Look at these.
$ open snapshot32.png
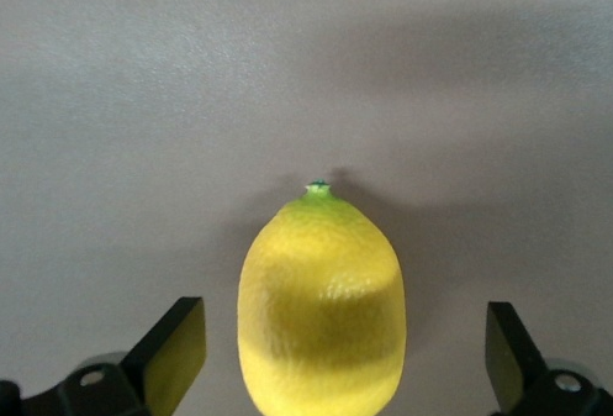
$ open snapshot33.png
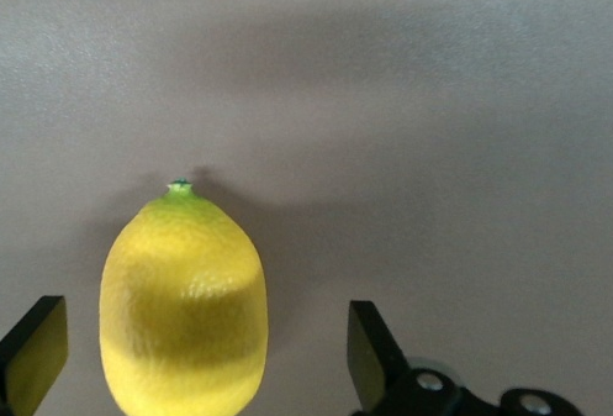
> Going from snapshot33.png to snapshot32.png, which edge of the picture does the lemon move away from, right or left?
left
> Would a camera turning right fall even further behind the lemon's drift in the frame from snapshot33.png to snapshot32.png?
no
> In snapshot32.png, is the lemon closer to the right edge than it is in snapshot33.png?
yes
